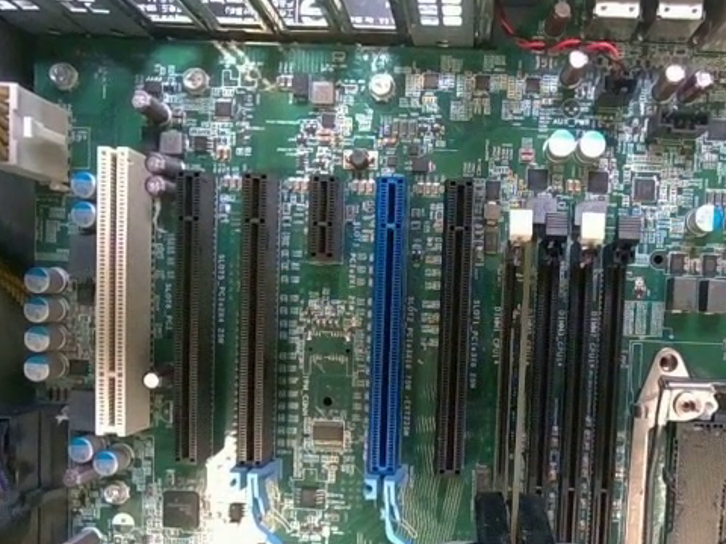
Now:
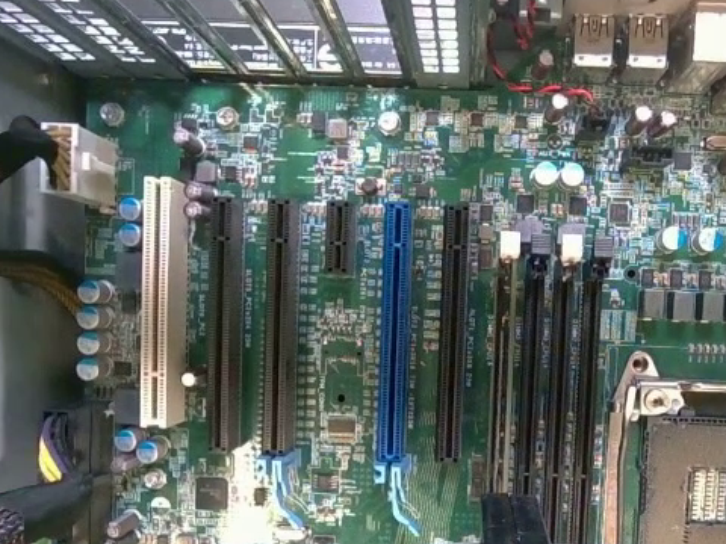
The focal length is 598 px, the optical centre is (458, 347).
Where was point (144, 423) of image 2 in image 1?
[100, 431]
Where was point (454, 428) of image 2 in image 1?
[456, 436]
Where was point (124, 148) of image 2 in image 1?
[78, 116]
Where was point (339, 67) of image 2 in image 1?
[324, 22]
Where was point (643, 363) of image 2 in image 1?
[671, 361]
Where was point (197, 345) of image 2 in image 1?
[163, 341]
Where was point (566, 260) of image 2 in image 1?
[585, 243]
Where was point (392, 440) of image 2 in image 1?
[385, 449]
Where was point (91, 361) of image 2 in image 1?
[40, 360]
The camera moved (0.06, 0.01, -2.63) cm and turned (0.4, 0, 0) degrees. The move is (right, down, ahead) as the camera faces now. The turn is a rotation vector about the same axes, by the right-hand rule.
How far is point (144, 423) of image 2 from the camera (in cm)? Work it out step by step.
Same point in image 1: (100, 431)
Lens distortion: small
Without the rotation = (100, 431) rotated by (-0.4, 0, 0) degrees = (100, 435)
Shift in x = 100 - 144 = -44 px
Pixels from centre = 100 - 458 = -358 px
Depth = (focal length · move right - pixels from centre · move ahead) / shift = (598 · 0.06 - (-358) · (-2.63)) / (-44) = (35.88 - 941.54) / (-44) = -905.66 / (-44) = 20.6 cm
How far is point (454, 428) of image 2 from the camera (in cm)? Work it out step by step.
Same point in image 1: (456, 436)
Lens distortion: small
Without the rotation = (456, 436) rotated by (-0.4, 0, 0) degrees = (456, 440)
Shift in y = 440 - 428 = 12 px
Pixels from centre = 440 - 347 = 93 px
Depth = (focal length · move down - pixels from centre · move ahead) / shift = (598 · 0.01 - 93 · (-2.63)) / 12 = (5.98 - (-244.59)) / 12 = 250.57 / 12 = 20.9 cm
